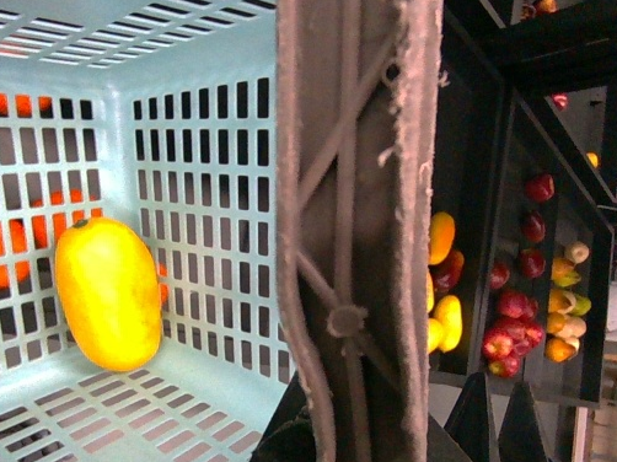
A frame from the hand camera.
Operator: i need the depth for the mango located at x=107, y=294
A) 64.7 cm
B) 303.0 cm
C) 140.1 cm
D) 29.9 cm
Robot: D
Operator: Do you know how wide the mango located at x=107, y=294 is?
A) 11.1 cm
B) 6.3 cm
Robot: B
Operator: How long is the mango located at x=107, y=294, measured along its longest visible side?
A) 21.4 cm
B) 10.0 cm
C) 14.7 cm
Robot: B
